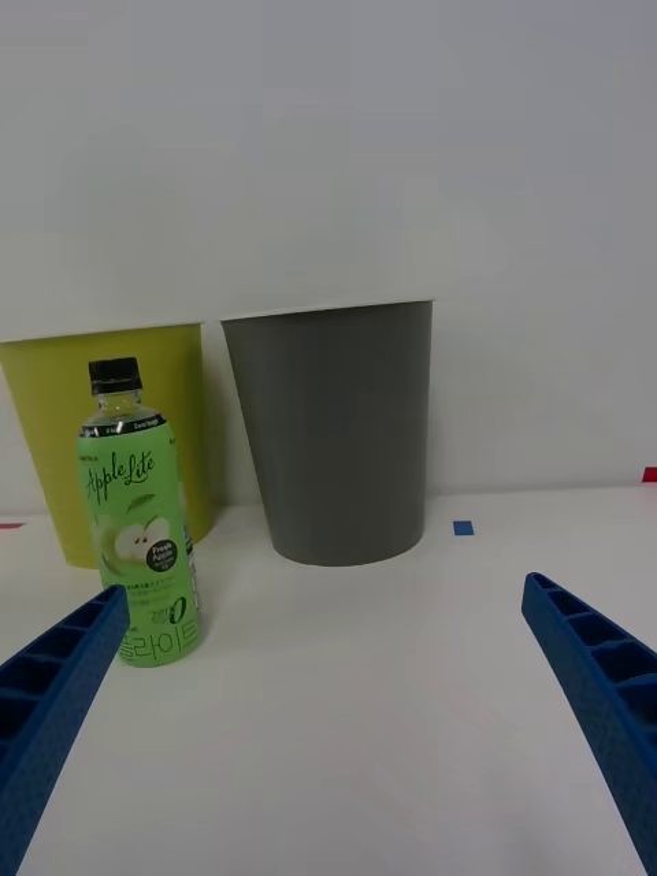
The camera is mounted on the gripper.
Is the gripper opening of 20 cm too narrow to fit around the gray bin at (336, 430)? Answer: no
From the camera's view, to reach the bottle, which way must the gray bin at (336, 430) travel horizontally? Answer: left
Does the bottle have a width smaller than 3 cm? Answer: no
